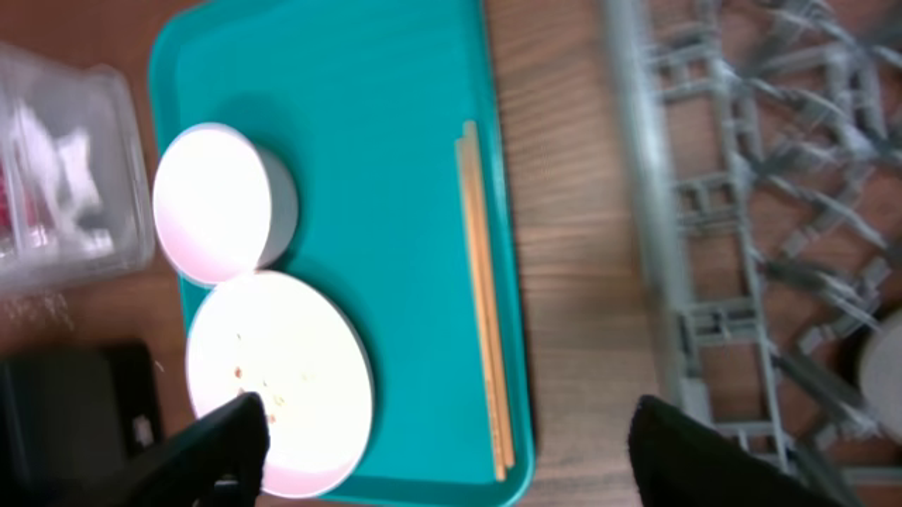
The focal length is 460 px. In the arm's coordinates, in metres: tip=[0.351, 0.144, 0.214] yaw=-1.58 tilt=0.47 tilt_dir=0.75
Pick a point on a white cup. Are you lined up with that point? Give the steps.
White cup: pixel (223, 185)
Spot straight below the gripper: (560, 276)
Gap right in the image ≈ -0.268 m
Gap up in the image ≈ 0.064 m
Image right, in the arm's axes = (cos(yaw), sin(yaw)) = (cos(-1.58), sin(-1.58)) = (-0.009, -1.000)
Image up, in the arm's axes = (-sin(yaw), cos(yaw)) = (1.000, -0.009)
Move = gap right * image right + gap up * image up = -0.268 * (-0.009, -1.000) + 0.064 * (1.000, -0.009) = (0.066, 0.267) m
New position = tip + move = (0.351, 0.144) + (0.066, 0.267) = (0.417, 0.411) m
Length of the move = sqrt(0.066^2 + 0.267^2) = 0.275 m
Lined up (within 0.02 m)? 0.275 >= 0.02, so no
